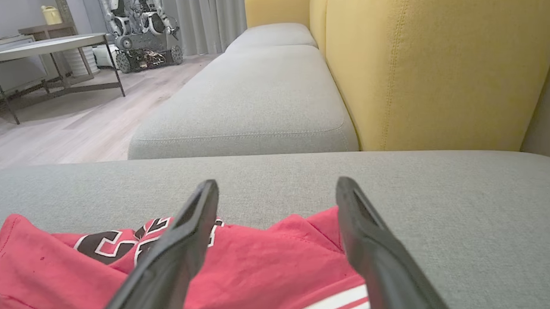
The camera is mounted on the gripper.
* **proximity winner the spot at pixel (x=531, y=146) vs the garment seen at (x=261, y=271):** the garment seen at (x=261, y=271)
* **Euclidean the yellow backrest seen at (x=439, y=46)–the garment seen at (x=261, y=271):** 49 centimetres
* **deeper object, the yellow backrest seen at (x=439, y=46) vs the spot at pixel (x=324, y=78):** the spot at pixel (x=324, y=78)
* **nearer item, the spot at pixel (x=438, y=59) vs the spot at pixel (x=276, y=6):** the spot at pixel (x=438, y=59)
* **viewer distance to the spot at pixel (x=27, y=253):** 25 centimetres
